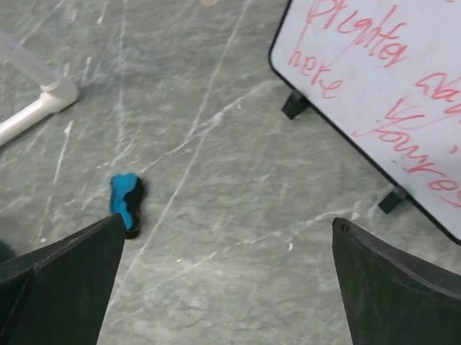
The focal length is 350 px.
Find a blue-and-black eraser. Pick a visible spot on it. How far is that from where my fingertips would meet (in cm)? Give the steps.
Where the fingertips would meet: at (226, 223), depth ~ 14.9 cm
Blue-and-black eraser: at (127, 185), depth ~ 43.0 cm
Forward = object depth - fingertip depth = 43.0 - 14.9 = 28.1 cm
Right of the fingertips ~ -13.3 cm
Down from the fingertips ~ -1.1 cm
Straight-line distance = sqrt(forward**2 + right**2 + down**2) = sqrt(28.1**2 + (-13.3)**2 + (-1.1)**2) = 31.1 cm
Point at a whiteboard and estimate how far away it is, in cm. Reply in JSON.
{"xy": [433, 72], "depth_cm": 28.8}
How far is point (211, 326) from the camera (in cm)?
37.2
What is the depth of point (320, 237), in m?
0.37
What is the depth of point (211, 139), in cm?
44.2
